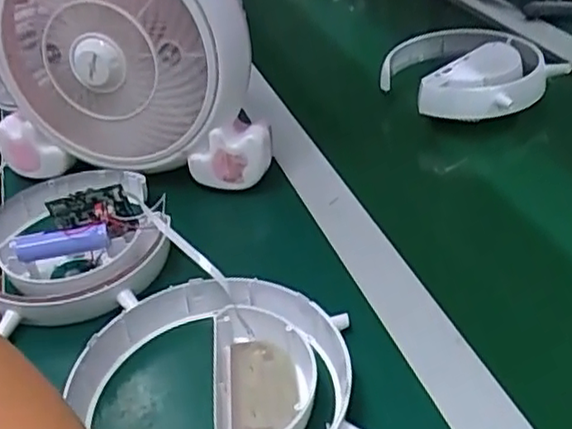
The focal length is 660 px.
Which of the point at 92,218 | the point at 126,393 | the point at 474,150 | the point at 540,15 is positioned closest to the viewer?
the point at 126,393

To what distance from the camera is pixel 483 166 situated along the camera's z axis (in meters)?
0.654

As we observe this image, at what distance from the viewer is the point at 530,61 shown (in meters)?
0.629

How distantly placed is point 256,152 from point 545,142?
0.959 ft

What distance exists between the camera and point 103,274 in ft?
1.527

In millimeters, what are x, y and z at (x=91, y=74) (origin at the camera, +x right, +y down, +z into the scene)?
(-155, -111, 520)

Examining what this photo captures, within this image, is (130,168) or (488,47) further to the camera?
(488,47)

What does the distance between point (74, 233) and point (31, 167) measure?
0.166 m

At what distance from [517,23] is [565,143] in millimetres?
241

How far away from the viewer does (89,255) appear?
0.498 metres

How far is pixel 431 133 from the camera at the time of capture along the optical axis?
652 mm

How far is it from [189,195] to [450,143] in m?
0.264

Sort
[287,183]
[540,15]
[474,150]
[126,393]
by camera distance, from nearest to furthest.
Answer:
1. [126,393]
2. [287,183]
3. [474,150]
4. [540,15]

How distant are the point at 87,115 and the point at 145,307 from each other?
215 millimetres

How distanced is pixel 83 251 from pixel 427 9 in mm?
692

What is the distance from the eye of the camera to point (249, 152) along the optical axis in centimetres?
54.2

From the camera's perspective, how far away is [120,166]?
0.583 m

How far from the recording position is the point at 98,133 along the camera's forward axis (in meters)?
0.598

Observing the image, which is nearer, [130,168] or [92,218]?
[92,218]

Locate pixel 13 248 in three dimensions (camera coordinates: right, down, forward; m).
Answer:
(-0.206, 0.026, 0.494)

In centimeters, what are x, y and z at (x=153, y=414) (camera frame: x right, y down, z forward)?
(-8.2, 12.3, 40.3)

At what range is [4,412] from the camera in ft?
0.878

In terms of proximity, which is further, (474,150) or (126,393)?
(474,150)
